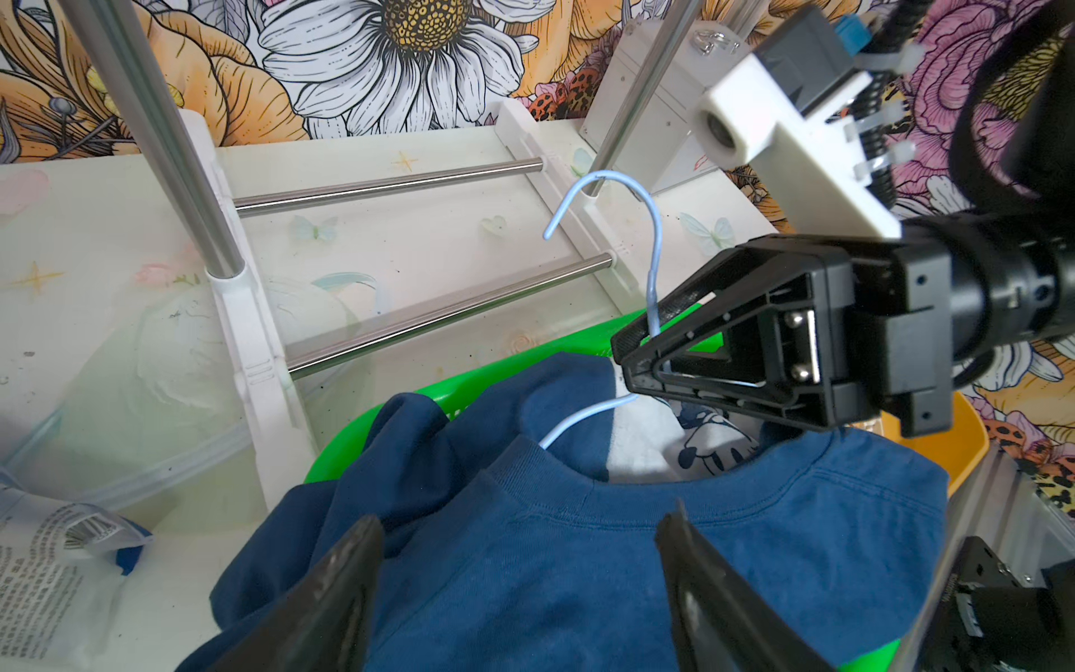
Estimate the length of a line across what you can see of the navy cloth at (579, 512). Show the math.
True span ≈ 40.7 cm
Edge pixels: (270, 514), (944, 510)
Span in pixels = √((944 - 270)² + (514 - 510)²) = 674 px
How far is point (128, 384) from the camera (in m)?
0.27
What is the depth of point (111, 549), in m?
0.21
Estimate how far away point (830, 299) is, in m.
0.14
